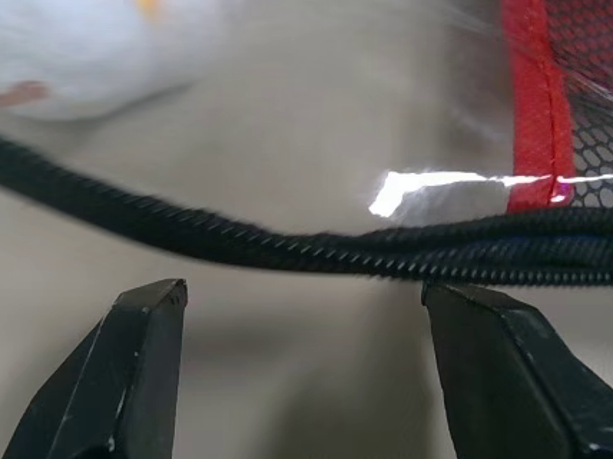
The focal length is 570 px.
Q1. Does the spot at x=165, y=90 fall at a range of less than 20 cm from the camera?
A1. Yes

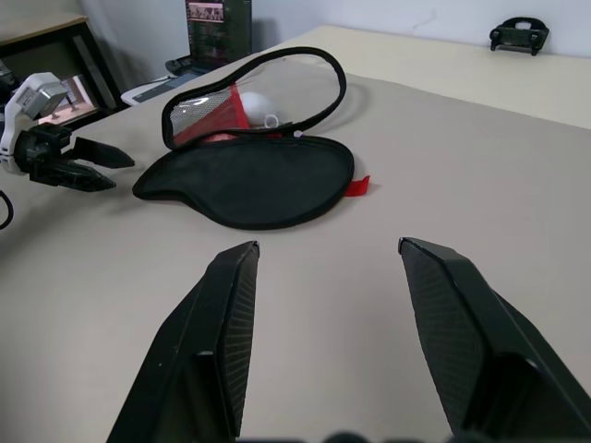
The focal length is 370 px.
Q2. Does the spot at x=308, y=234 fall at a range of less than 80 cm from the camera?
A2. Yes

